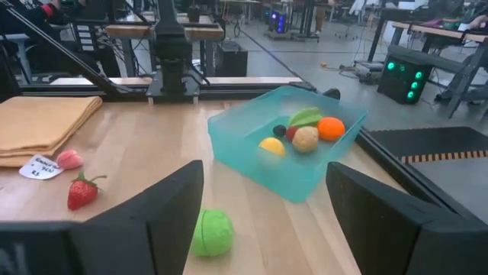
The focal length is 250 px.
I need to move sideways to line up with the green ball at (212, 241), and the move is 1.7 inches to the left.
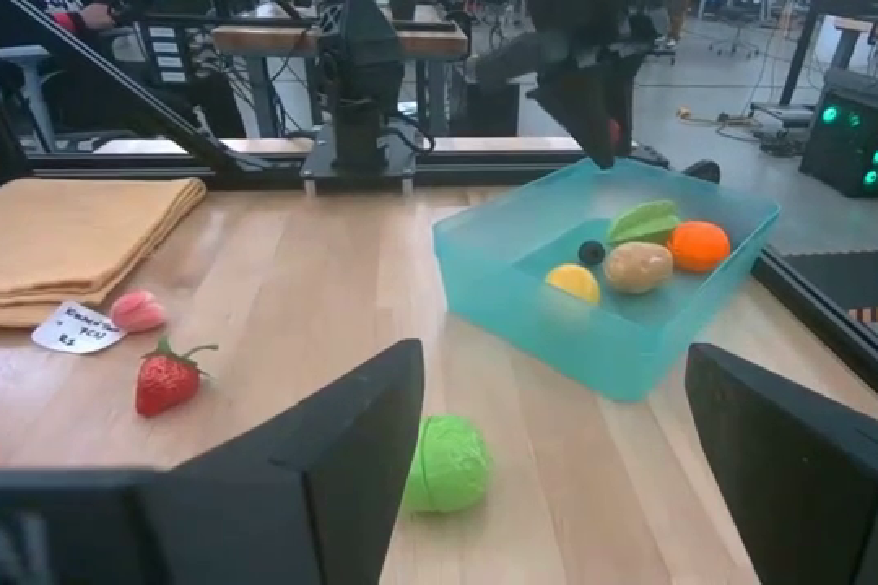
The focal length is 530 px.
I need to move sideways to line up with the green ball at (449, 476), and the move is 1.5 inches to the left.
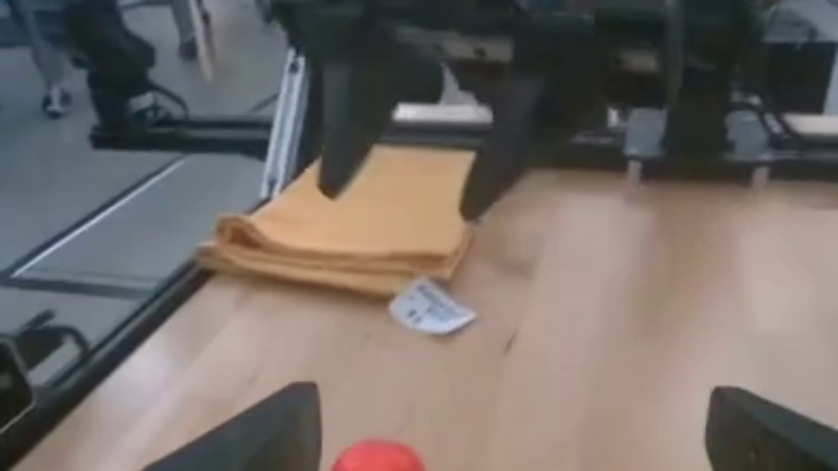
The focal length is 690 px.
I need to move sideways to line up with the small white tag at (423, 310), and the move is 1.3 inches to the left.
